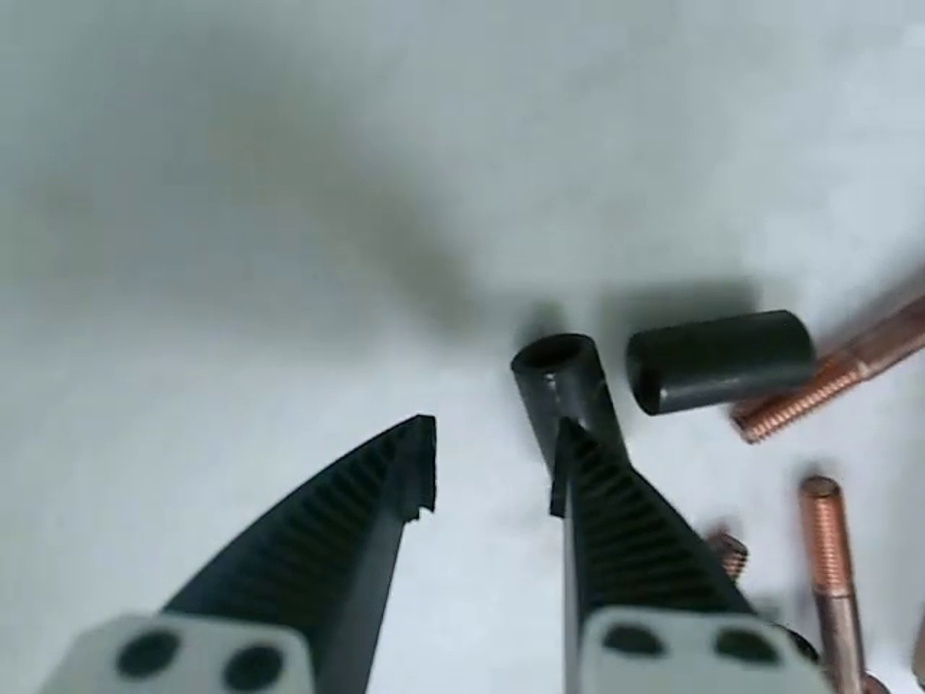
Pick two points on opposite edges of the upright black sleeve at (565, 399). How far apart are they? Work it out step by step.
True size: about 1.7 cm
Edge pixels: (528, 413), (605, 385)
Apparent size = sqrt((605 - 528)^2 + (413 - 385)^2) = 82 px
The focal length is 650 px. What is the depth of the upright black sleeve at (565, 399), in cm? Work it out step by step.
Depth = focal length * true size / apparent size = 650 * 1.7 / 82 = 13.5 cm
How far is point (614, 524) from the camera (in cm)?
10.1
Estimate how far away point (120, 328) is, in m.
0.125
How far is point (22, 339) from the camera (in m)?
0.122
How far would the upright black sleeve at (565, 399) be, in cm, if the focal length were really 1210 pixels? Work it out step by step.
Depth = focal length * true size / apparent size = 1210 * 1.7 / 82 = 25.1 cm
